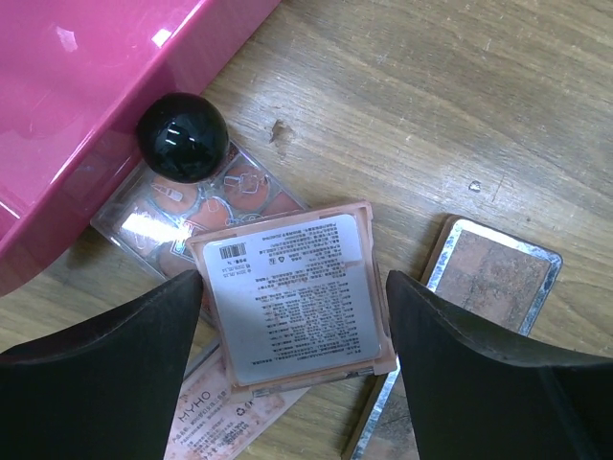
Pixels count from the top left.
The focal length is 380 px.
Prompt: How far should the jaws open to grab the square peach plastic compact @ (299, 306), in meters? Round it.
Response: 0.07 m

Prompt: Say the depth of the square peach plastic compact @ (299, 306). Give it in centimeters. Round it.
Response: 14 cm

